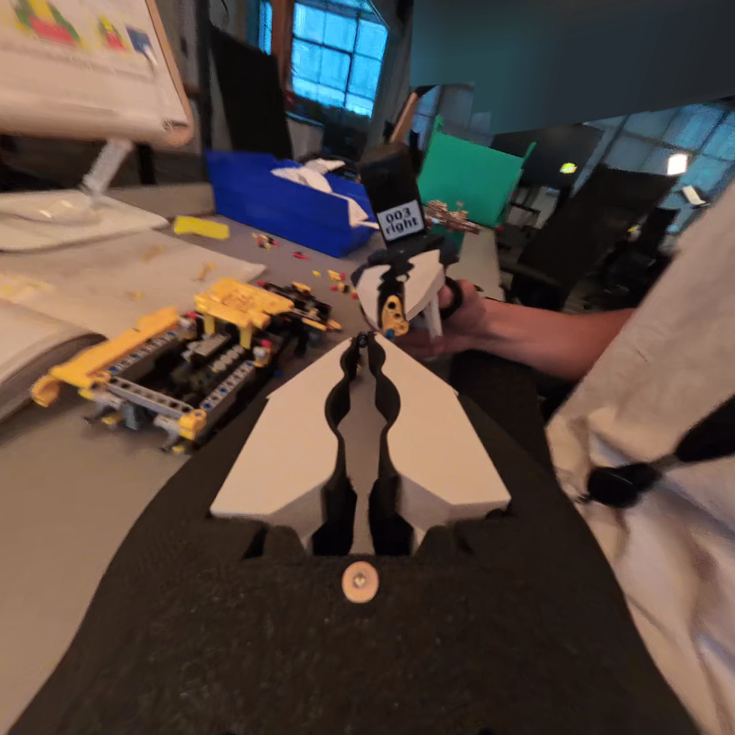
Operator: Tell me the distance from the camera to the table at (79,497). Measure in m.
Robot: around 0.173 m
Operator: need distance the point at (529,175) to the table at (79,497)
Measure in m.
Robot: around 6.315 m
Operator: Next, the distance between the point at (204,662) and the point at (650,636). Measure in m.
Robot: around 0.274 m
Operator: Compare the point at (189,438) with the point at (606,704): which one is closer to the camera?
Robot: the point at (606,704)
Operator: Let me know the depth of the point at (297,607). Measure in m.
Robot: around 0.047 m
